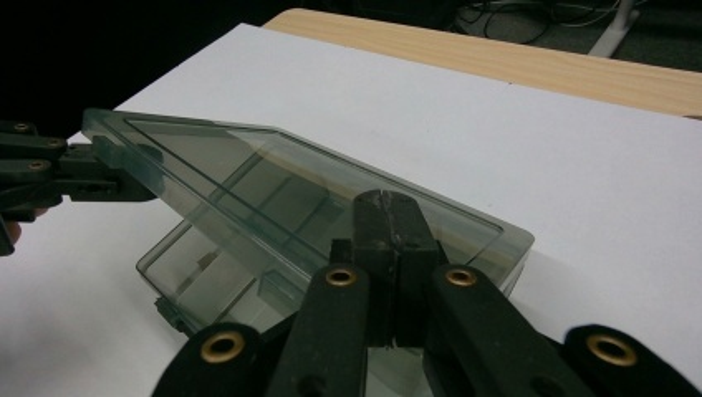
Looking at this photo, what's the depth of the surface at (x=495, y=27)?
Approx. 153.1 centimetres.
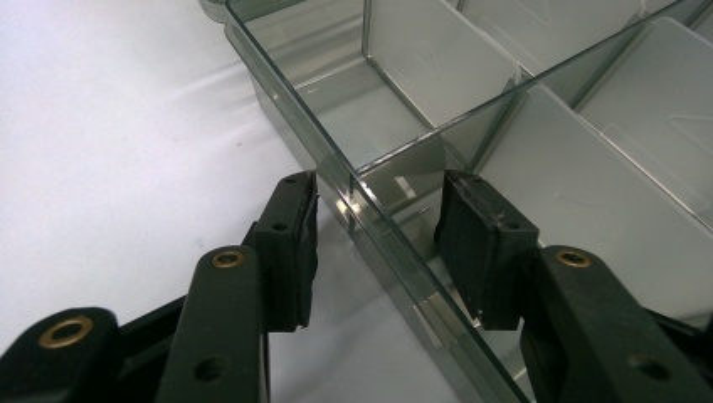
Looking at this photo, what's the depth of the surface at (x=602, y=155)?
Approx. 7.7 centimetres.
